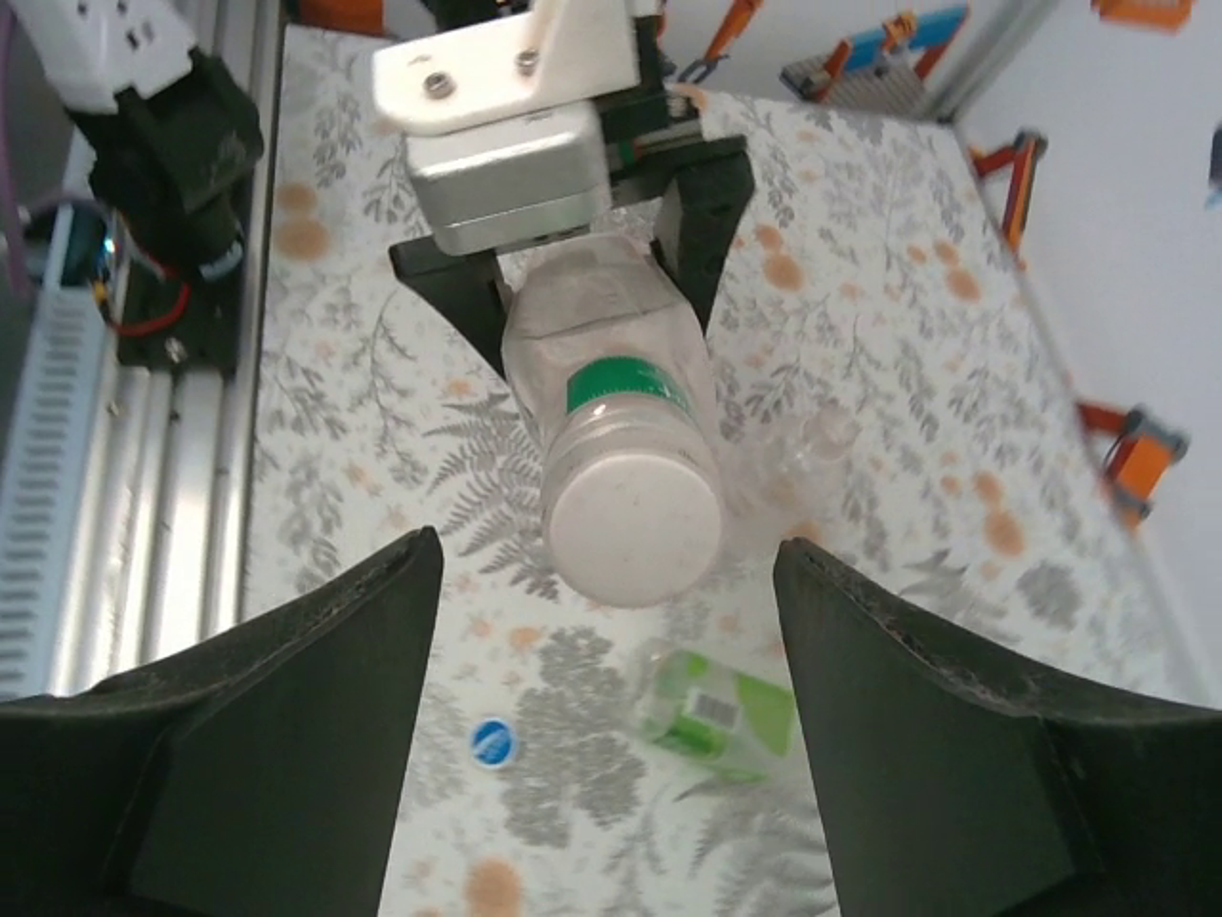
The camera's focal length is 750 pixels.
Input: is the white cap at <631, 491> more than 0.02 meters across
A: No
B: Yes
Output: B
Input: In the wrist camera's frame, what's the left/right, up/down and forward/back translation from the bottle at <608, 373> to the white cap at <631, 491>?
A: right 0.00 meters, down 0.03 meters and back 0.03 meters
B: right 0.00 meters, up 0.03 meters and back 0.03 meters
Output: A
